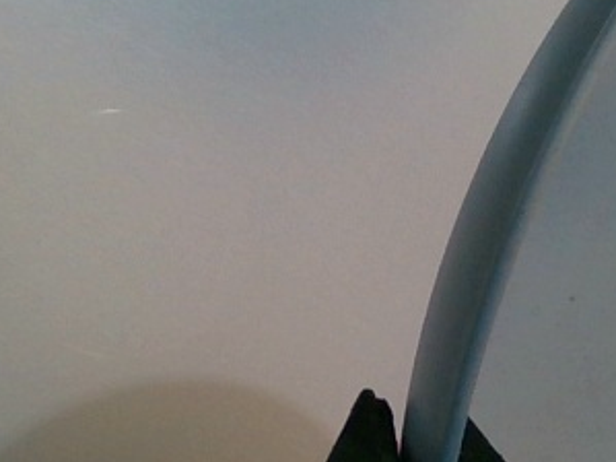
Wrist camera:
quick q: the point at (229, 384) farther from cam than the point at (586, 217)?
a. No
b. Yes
b
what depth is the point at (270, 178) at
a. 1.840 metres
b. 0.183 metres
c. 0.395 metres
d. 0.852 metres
c
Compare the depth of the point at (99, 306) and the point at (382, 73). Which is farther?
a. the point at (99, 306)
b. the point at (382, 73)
b
